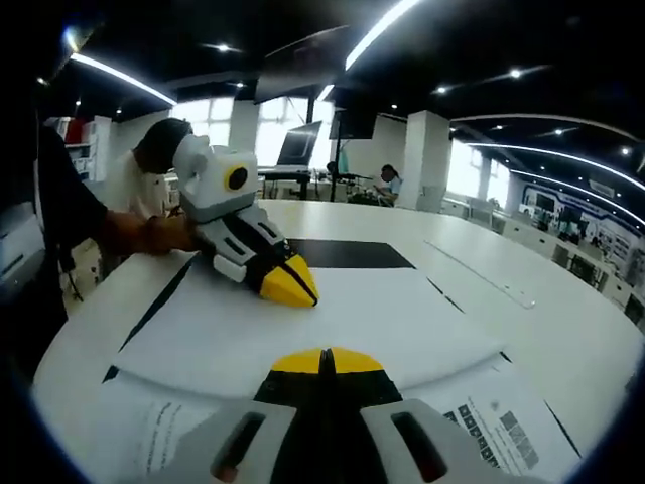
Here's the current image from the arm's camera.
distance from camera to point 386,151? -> 4.559 m
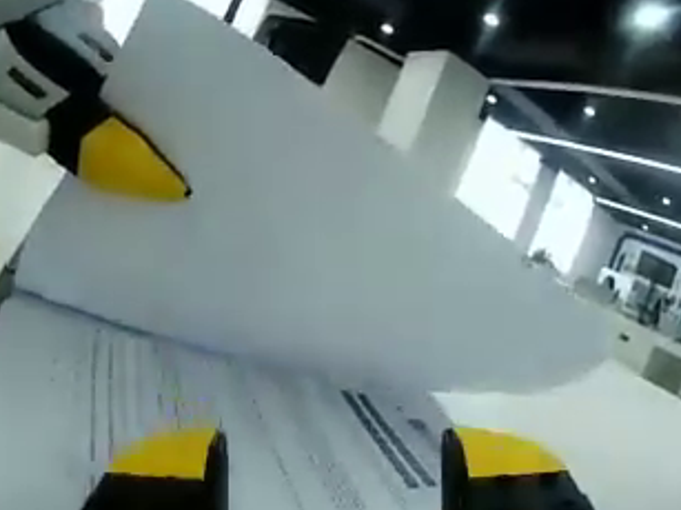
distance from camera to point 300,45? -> 2.121 m
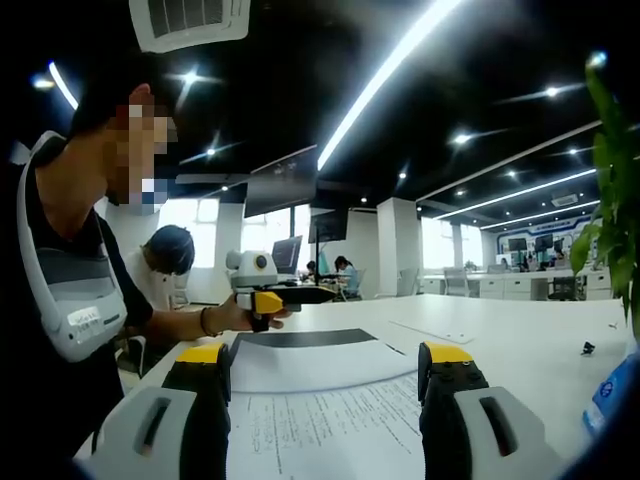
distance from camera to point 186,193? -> 4.211 m
